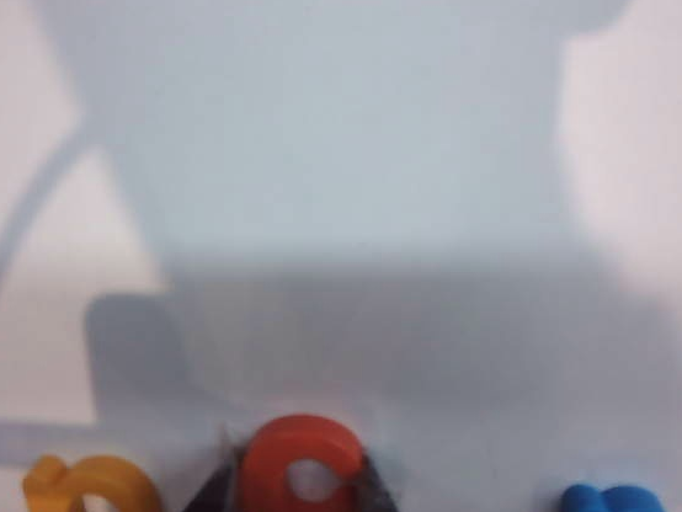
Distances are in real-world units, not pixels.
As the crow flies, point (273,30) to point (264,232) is 3.1 centimeters.
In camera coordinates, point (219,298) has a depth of 9.5 centimeters.
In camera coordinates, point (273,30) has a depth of 8.2 centimeters.
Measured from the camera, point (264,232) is 9.1 centimeters away.
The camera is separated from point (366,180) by 8.7 centimeters.
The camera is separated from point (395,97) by 8.3 centimeters.
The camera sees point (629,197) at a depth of 8.5 centimeters.
